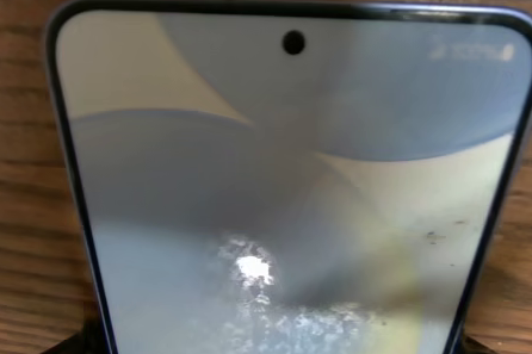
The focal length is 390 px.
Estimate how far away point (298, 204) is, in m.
0.070
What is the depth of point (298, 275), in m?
0.077
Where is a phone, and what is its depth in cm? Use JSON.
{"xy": [294, 131], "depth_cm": 6.3}
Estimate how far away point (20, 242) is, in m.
0.082
